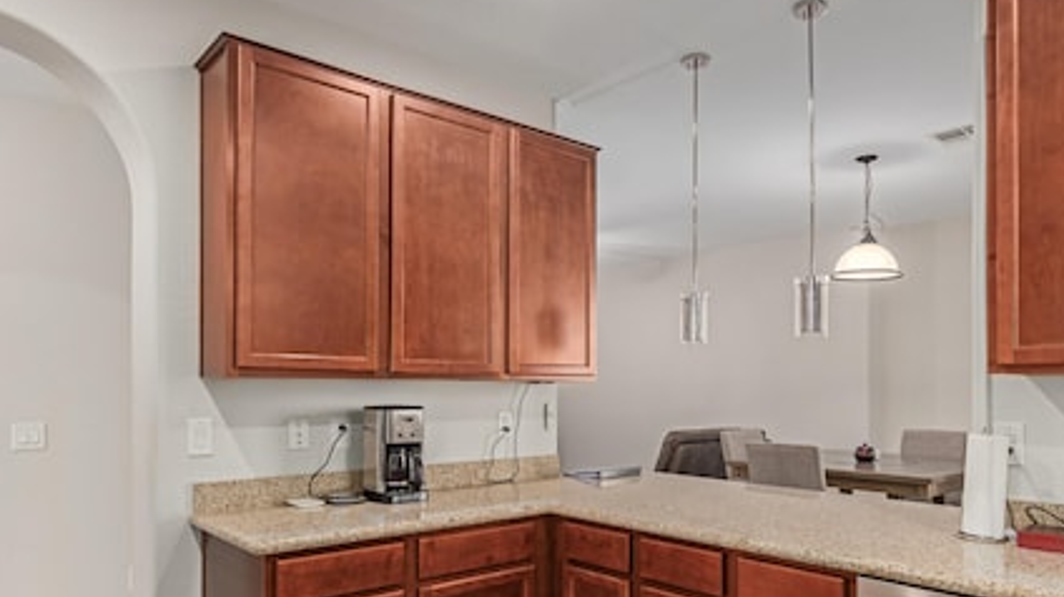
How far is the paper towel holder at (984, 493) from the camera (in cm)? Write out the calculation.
Edges: (988, 432), (983, 541)
True span ≈ 30.1 cm
Span in pixels = sqrt((988 - 983)^2 + (541 - 432)^2) = 109 px
Focal length ≈ 760 px
Depth = focal length * true span / span in pixels = 760 * 30.1 / 109 = 209.9 cm
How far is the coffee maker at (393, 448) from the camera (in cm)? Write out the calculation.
Edges: (393, 405), (394, 502)
True span ≈ 36.2 cm
Span in pixels = sqrt((394 - 393)^2 + (502 - 405)^2) = 97 px
Depth = focal length * true span / span in pixels = 760 * 36.2 / 97 = 283.6 cm
